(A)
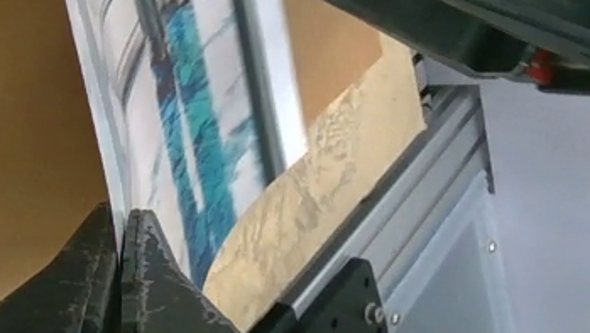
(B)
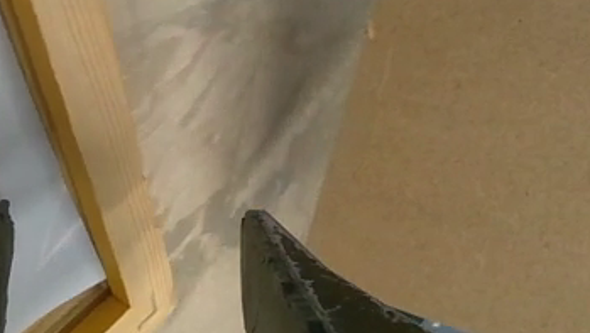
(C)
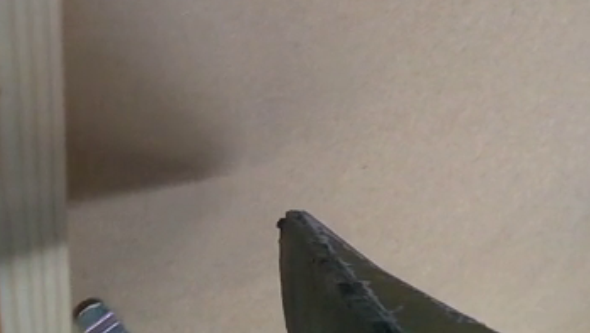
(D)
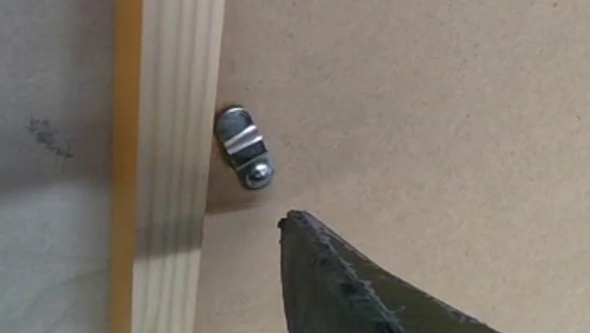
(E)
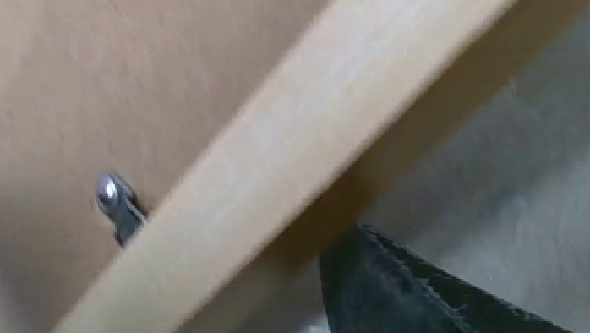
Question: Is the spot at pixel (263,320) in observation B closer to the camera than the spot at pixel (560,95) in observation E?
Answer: yes

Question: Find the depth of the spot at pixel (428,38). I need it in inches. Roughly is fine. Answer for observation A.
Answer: roughly 11 inches

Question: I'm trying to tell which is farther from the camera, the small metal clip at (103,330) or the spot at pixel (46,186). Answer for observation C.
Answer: the small metal clip at (103,330)

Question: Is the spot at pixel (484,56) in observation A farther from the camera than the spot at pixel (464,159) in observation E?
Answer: yes

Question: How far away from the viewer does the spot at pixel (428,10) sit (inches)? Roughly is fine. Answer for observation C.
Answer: roughly 7 inches

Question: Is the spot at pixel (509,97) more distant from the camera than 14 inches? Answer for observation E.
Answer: no

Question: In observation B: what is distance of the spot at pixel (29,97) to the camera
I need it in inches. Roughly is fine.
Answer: roughly 6 inches

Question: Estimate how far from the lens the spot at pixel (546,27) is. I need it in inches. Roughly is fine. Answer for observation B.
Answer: roughly 9 inches

